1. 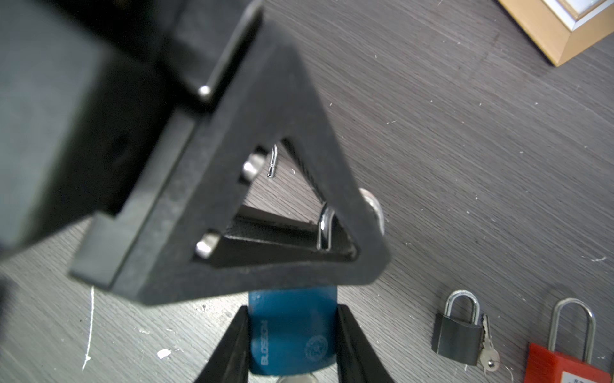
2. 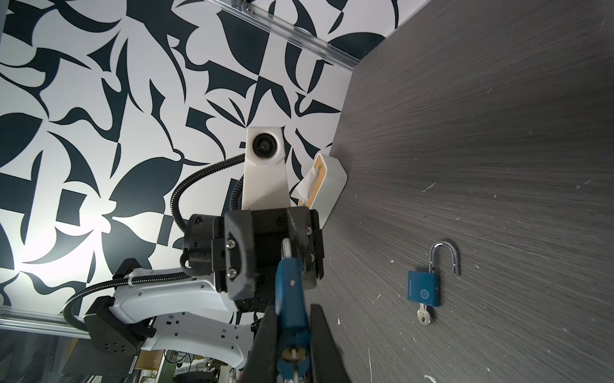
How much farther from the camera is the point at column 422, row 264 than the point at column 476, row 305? The point at column 422, row 264 sits 6.9 cm further back.
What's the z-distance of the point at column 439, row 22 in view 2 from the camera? Somewhere near 36.9 cm.
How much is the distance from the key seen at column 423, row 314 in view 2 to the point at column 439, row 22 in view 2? That's roughly 43.7 cm.
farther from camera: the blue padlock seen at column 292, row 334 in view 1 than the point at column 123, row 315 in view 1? no
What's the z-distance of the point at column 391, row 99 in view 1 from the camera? The camera is 20.4 cm from the point at column 391, row 99 in view 1.
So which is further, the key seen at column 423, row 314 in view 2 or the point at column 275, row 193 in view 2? Farther: the key seen at column 423, row 314 in view 2
